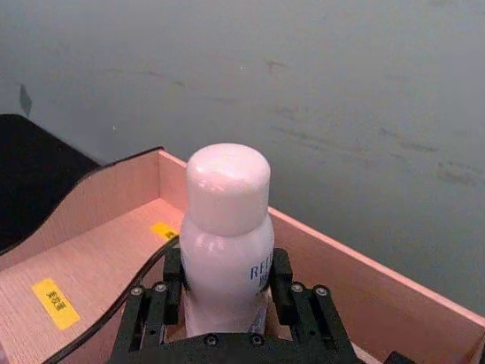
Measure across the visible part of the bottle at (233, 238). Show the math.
True size: about 3.8 cm
Edge pixels: (179, 241), (273, 236)
Size in pixels = sqrt((273 - 179)^2 + (241 - 236)^2) = 94 px
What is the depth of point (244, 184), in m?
0.121
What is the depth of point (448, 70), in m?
0.227
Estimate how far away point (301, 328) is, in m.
0.121
